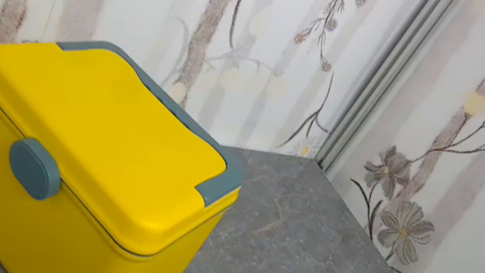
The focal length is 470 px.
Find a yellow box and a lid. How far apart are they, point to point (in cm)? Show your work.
Yellow box: at (91, 181), depth ≈ 33.2 cm
Lid: at (142, 166), depth ≈ 36.7 cm
Offset across the image ≈ 2.9 cm
Depth offset = 36.7 - 33.2 = 3.5 cm
Straight-line distance = sqrt(offset across the image^2 + depth offset^2) = sqrt(2.9^2 + 3.5^2) = 4.5 cm
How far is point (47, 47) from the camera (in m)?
0.413
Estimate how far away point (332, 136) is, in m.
0.943
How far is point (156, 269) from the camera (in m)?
0.383
